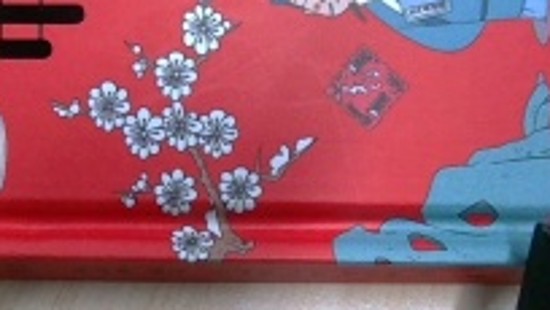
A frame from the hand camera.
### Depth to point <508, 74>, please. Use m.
0.094 m, roughly.

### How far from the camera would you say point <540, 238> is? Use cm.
Close to 8.2 cm.

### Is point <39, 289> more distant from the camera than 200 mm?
No

